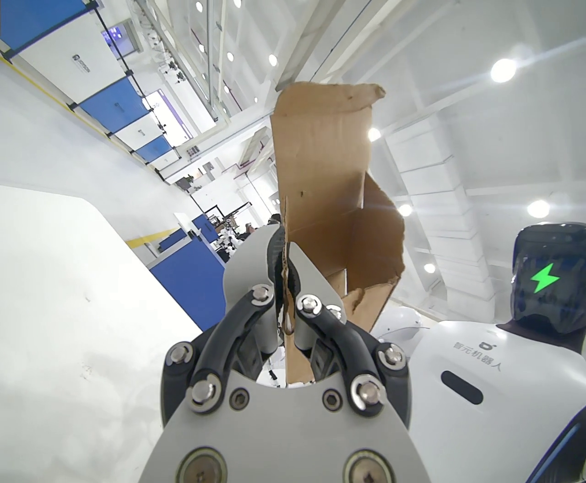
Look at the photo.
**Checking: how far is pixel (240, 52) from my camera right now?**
5.05 meters

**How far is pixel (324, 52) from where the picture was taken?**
3.91 meters

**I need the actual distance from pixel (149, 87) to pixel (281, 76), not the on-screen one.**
3.62 meters

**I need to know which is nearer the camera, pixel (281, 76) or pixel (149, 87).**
pixel (281, 76)

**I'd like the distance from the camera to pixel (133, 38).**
4.53 meters

